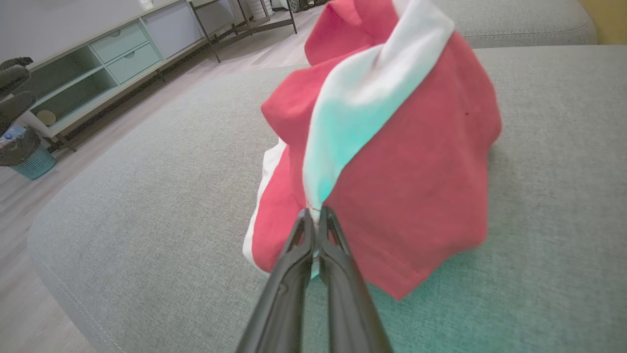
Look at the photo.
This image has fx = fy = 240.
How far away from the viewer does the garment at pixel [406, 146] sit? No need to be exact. approximately 0.10 m
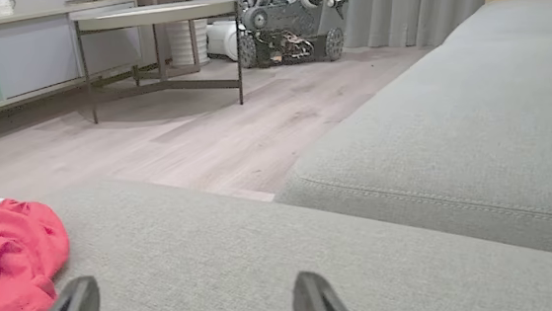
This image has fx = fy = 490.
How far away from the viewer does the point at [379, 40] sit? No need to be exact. approximately 3.79 m
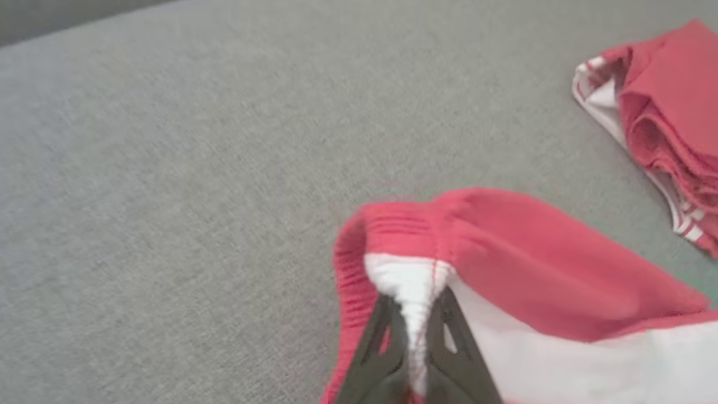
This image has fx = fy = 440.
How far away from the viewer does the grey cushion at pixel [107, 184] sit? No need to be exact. approximately 0.20 m
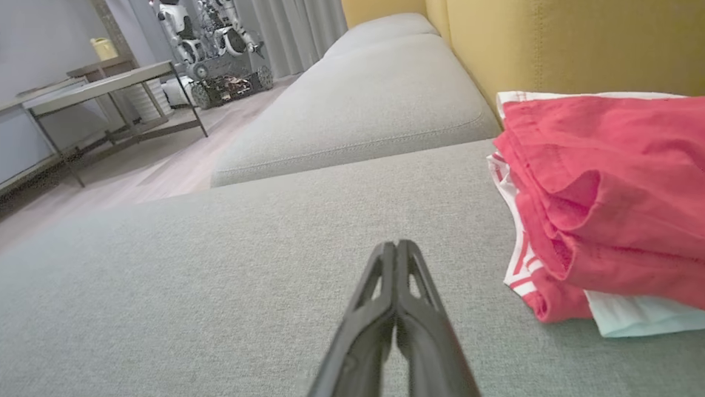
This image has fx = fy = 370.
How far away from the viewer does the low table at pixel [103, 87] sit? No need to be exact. approximately 1.99 m
